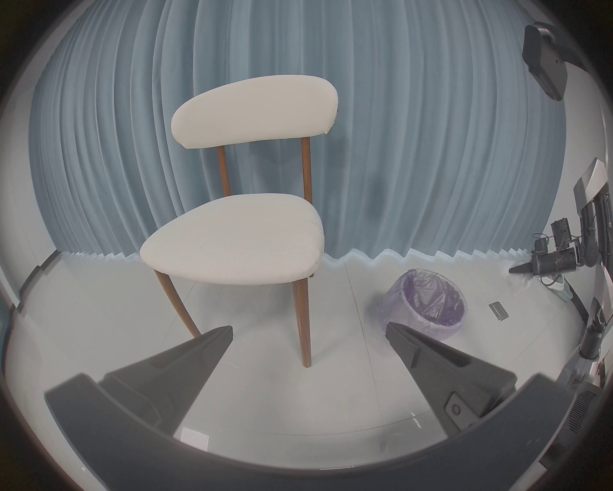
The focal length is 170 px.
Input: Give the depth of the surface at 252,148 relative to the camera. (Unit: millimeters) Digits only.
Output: 558
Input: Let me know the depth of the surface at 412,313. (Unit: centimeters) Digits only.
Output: 36.3
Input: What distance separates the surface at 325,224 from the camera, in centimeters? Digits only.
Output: 80.7
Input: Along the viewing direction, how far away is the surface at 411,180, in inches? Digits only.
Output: 27.6
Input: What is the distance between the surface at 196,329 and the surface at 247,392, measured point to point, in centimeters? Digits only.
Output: 25.0
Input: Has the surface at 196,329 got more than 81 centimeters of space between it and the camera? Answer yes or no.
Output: no
